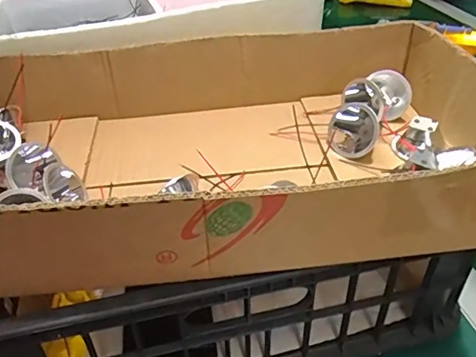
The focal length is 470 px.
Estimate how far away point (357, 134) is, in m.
0.38
